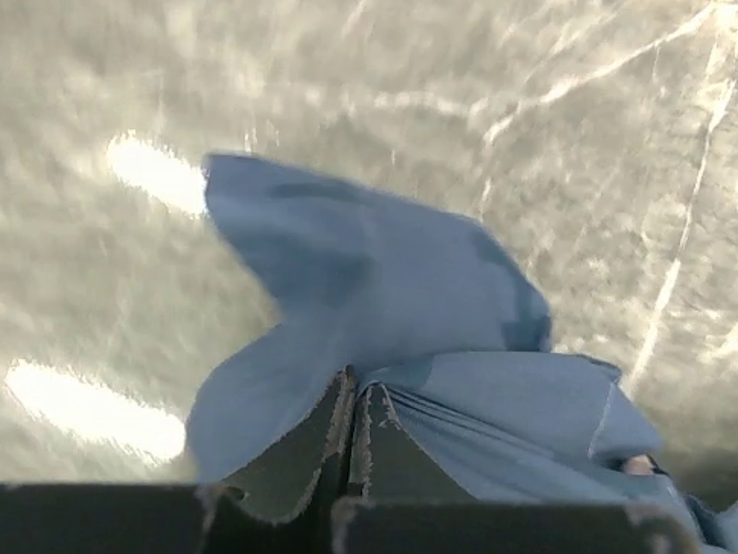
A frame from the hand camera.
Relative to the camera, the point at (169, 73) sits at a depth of 29.7cm.
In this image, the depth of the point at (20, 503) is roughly 3.3cm.
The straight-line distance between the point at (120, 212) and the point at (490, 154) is 19.5cm.
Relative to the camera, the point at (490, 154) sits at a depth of 33.1cm.
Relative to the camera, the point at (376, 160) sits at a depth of 31.9cm.
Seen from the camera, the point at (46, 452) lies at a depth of 29.6cm.
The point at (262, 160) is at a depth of 30.7cm.
